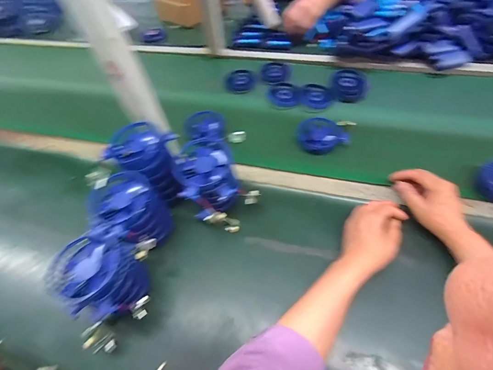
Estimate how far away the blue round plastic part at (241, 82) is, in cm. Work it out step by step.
Edges: (224, 81), (255, 81)
Real size ~ 8.5 cm
Size in pixels = 255 - 224 = 31 px
Focal length ~ 270 px
Depth = focal length * real size / size in pixels = 270 * 8.5 / 31 = 74.0 cm
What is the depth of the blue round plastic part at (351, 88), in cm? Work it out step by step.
Edges: (330, 85), (367, 85)
Real size ~ 9.5 cm
Size in pixels = 367 - 330 = 37 px
Depth = focal length * real size / size in pixels = 270 * 9.5 / 37 = 69.3 cm
